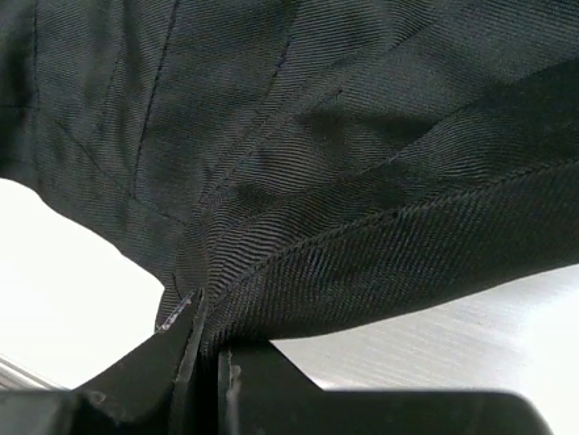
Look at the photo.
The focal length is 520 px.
- What's the camera depth reading for the point at (55, 87) in centimetres?
- approximately 23.6 cm
- how far apart the point at (125, 200) and the point at (538, 83)
(Unit: centimetres)
- approximately 16.7 cm
- Depth of the point at (448, 19) from the viewer in centimetres?
- approximately 15.4 cm
- the point at (125, 200) further than 30 cm from cam
(yes/no)
- no
- Between the point at (74, 114) and the point at (277, 15), which is nearer the lens?
- the point at (277, 15)
- I need to know which of the point at (250, 377) and the point at (538, 83) is farther from the camera.
- the point at (538, 83)
- Give the 3D distance separating the point at (55, 87) and the point at (448, 19). (Unit: centimetres)
- approximately 17.5 cm
